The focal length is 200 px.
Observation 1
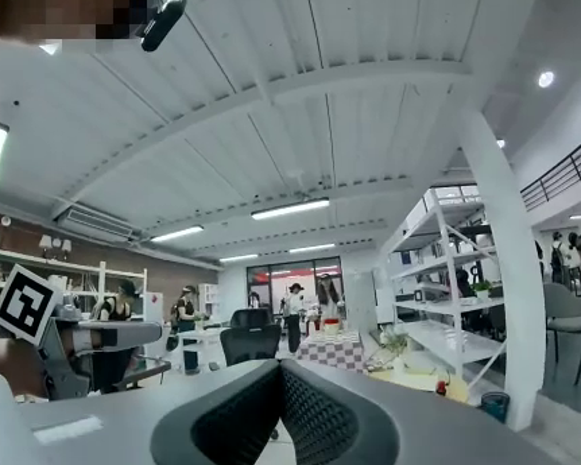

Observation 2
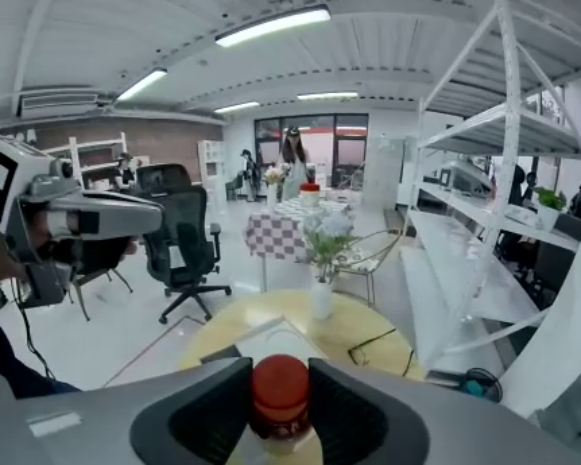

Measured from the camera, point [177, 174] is 1.11 m away.
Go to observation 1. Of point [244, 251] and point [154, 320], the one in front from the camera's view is point [154, 320].
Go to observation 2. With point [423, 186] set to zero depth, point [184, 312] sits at -0.26 m.
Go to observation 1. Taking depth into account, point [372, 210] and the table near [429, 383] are 3.88 m apart.
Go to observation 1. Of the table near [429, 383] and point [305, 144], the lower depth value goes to the table near [429, 383].
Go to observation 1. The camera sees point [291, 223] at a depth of 4.47 m.
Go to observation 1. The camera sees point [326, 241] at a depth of 4.84 m.
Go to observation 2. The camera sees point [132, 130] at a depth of 3.71 m.
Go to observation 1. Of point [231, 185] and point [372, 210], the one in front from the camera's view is point [231, 185].
